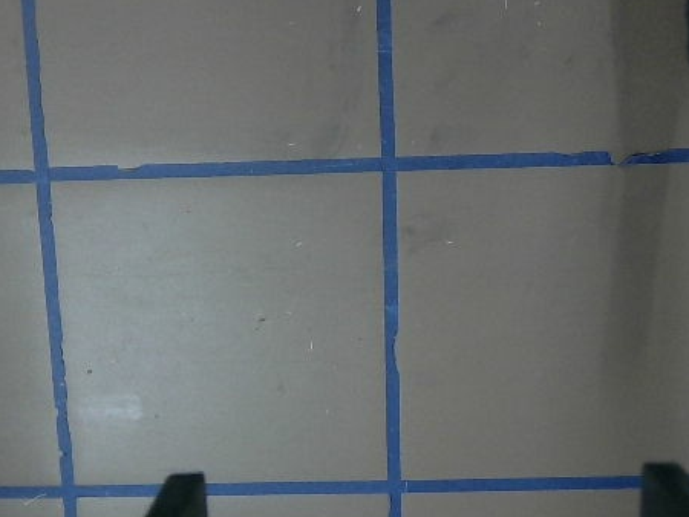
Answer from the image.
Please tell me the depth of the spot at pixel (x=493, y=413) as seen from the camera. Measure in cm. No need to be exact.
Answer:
52 cm
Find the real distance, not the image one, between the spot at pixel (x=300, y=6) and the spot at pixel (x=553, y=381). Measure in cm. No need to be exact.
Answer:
32 cm
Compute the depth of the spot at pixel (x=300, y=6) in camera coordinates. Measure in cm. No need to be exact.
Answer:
47 cm
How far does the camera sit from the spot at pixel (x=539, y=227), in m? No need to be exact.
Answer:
0.49 m
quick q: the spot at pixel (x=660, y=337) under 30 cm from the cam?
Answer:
No
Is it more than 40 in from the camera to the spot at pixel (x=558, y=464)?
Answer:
No
